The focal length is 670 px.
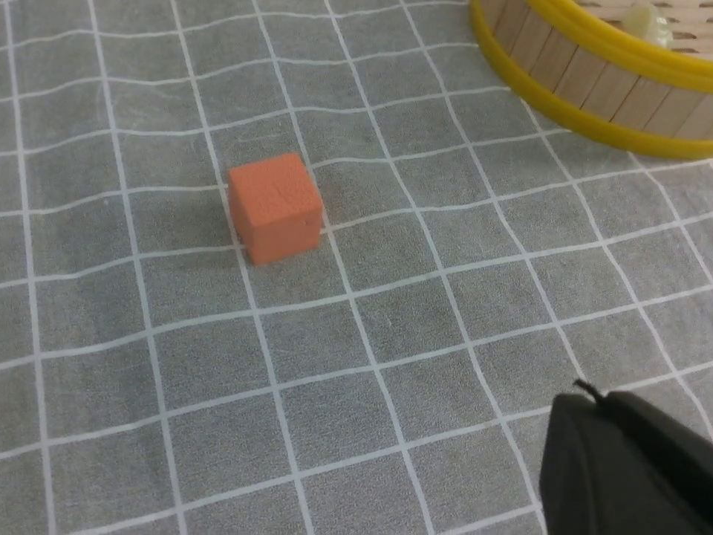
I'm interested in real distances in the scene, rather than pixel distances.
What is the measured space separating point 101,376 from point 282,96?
18.7 cm

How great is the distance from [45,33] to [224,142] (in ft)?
0.416

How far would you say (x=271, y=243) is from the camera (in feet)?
1.018

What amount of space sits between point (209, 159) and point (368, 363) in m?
0.138

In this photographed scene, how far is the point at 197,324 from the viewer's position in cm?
30.1

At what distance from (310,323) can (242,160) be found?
101 millimetres

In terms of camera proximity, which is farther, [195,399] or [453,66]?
[453,66]

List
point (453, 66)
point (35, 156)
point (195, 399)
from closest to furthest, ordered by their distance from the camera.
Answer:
point (195, 399), point (35, 156), point (453, 66)

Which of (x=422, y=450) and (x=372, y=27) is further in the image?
(x=372, y=27)

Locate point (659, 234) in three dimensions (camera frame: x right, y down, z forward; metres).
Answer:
(0.165, -0.018, 0.372)

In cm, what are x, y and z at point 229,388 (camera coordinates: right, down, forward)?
(-5.5, 5.2, 28.9)

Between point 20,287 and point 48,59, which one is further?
point 48,59

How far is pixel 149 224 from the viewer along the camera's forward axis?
1.065 ft

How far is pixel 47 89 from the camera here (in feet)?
1.177

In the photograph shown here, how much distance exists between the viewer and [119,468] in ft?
0.869

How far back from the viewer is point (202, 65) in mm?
385

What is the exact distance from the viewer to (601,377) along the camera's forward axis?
0.321 m

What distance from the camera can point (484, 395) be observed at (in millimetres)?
306

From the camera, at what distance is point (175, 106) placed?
36.6 centimetres

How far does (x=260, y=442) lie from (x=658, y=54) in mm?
278

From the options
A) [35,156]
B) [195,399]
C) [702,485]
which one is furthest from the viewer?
[35,156]

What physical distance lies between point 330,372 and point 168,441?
0.075 m

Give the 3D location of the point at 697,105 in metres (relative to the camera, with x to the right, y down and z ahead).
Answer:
(0.182, -0.087, 0.368)
